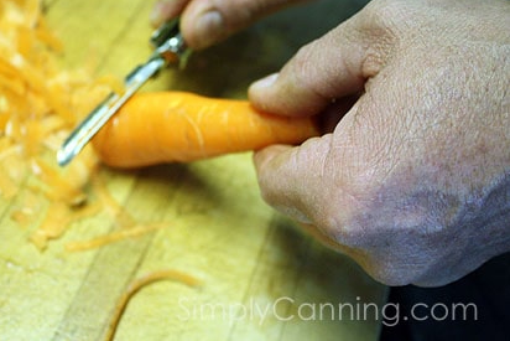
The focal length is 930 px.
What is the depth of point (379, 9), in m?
0.369
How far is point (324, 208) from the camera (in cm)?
35.7
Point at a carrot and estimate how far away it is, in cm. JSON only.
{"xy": [190, 129], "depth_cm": 44.4}
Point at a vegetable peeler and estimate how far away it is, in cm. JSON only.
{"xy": [133, 84], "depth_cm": 45.8}
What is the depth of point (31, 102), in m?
0.475
